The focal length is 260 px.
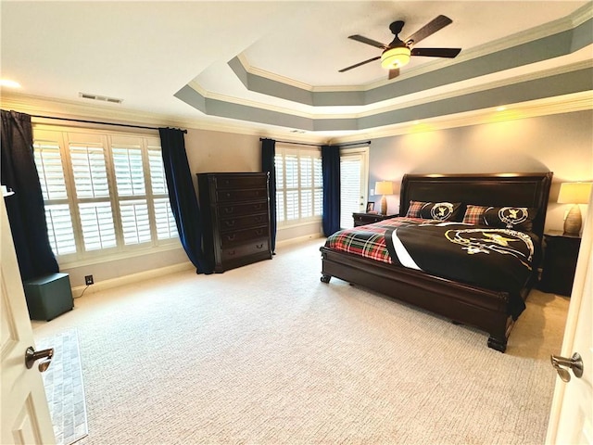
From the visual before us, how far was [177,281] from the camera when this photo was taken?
3.72 meters

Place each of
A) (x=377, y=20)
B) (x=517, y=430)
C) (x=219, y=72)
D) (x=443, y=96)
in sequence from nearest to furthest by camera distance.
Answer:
(x=517, y=430)
(x=377, y=20)
(x=219, y=72)
(x=443, y=96)

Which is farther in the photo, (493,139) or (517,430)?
(493,139)

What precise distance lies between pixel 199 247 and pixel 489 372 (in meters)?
3.68

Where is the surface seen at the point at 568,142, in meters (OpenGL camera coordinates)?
(3.46, 1.02, -3.28)

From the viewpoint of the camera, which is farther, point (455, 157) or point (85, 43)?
point (455, 157)

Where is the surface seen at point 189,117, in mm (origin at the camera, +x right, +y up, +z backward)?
(-1562, 1535, -3760)

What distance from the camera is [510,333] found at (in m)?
2.38

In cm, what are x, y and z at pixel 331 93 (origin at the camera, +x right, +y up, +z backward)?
(55, 204, -406)

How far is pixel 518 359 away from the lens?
6.73 feet

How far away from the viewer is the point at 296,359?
2098 millimetres

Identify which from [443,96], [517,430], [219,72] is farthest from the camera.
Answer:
[443,96]

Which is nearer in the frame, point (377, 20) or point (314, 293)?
point (377, 20)

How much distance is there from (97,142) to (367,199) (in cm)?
468

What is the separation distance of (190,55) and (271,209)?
317cm

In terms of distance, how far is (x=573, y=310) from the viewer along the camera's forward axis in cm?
83

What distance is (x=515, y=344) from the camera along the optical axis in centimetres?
223

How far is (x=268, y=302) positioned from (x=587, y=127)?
441 centimetres

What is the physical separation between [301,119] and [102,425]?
4.64m

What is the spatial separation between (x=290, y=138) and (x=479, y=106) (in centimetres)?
316

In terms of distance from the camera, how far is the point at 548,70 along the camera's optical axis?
2965mm

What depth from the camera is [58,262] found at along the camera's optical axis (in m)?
3.11

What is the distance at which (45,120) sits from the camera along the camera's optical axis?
9.48 feet
